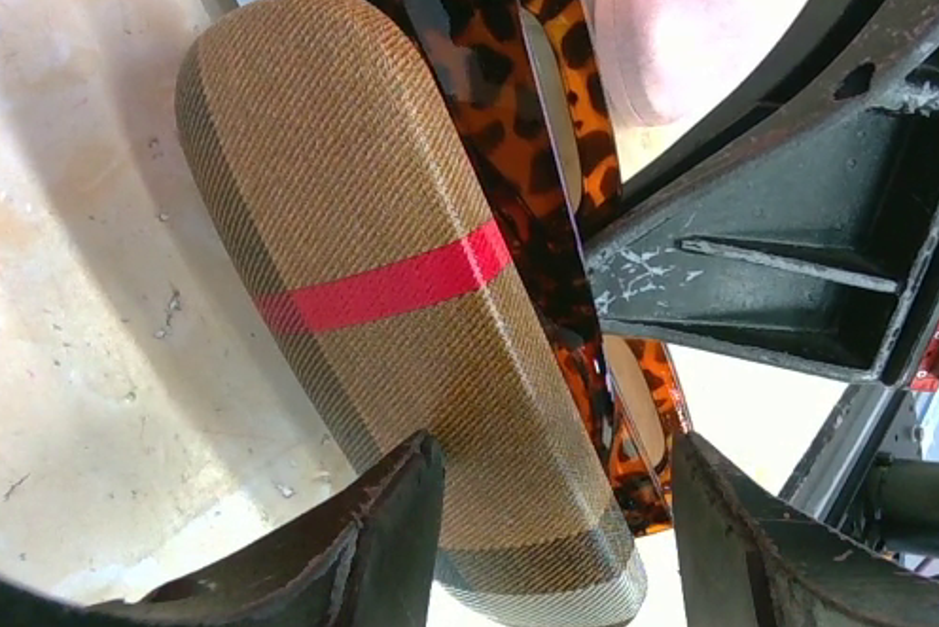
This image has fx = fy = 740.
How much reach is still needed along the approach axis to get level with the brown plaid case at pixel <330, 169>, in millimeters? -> About 25 millimeters
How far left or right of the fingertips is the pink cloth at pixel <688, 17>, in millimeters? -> Right 46 millimeters
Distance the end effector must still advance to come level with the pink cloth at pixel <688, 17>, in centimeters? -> About 18.0 centimeters
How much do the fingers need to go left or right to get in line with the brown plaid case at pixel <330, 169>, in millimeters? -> Left 40 millimeters
